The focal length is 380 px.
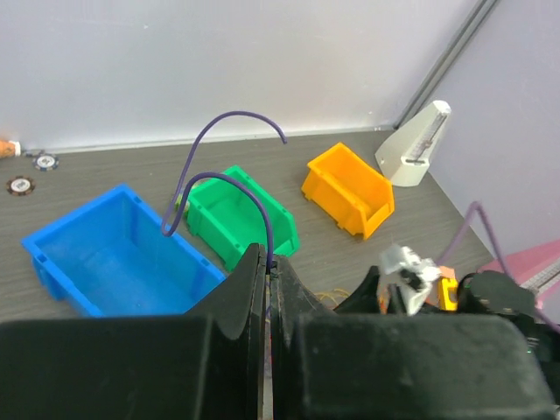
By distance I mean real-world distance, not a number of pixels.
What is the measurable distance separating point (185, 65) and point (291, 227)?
13.57 inches

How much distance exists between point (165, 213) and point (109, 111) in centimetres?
21.4

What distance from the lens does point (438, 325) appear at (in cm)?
3.4

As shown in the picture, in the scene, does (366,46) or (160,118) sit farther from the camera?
(366,46)

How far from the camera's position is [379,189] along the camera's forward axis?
0.788 m

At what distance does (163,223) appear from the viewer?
51.5 cm

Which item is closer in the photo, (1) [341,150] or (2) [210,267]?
(2) [210,267]

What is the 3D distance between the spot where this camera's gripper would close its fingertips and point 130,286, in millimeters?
480

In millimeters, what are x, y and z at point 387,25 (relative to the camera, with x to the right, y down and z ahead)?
(223, -383, 784)

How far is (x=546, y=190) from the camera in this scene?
78.3 centimetres

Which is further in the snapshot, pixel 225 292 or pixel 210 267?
pixel 210 267

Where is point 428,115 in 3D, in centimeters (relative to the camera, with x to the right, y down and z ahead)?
(31.5, -20.0, 80.4)

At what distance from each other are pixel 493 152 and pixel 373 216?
0.364 metres

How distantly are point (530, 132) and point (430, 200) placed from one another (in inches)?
9.70

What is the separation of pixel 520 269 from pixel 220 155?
62.1 centimetres

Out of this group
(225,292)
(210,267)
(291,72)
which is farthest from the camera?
(291,72)

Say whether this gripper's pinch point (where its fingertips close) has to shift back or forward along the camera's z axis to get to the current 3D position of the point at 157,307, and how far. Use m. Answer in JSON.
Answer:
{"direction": "forward", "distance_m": 0.412}

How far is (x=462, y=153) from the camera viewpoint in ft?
3.071

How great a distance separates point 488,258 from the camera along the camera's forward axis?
845 mm

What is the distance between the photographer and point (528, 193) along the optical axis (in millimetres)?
813

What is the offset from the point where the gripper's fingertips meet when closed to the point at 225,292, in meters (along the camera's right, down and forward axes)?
(-0.009, 0.002, -0.055)

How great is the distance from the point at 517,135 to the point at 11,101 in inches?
38.14

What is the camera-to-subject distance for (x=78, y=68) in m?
0.596

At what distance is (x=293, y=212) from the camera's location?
0.756 meters

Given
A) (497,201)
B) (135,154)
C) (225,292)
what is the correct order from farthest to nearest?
(497,201) → (135,154) → (225,292)

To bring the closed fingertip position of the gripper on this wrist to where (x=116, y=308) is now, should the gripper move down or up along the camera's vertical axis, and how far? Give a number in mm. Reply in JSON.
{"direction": "down", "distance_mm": 123}

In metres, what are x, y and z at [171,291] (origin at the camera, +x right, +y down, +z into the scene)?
(-0.166, 0.126, 0.579)
